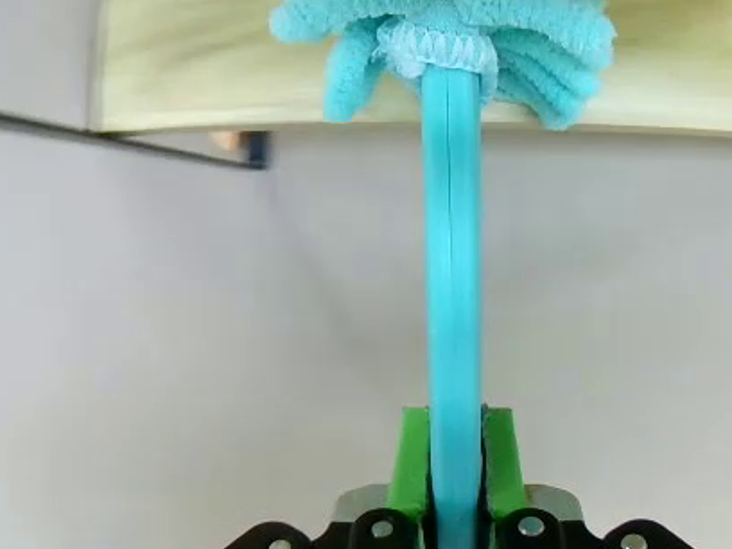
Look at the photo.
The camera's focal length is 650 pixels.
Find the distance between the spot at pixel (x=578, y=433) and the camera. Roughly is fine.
The camera is 33cm from the spot at pixel (x=578, y=433).

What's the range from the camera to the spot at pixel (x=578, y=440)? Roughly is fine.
Looks like 33cm.

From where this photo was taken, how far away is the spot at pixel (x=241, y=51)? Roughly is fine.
Around 17cm.

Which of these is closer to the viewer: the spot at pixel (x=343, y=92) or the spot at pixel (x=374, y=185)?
The spot at pixel (x=343, y=92), I think.

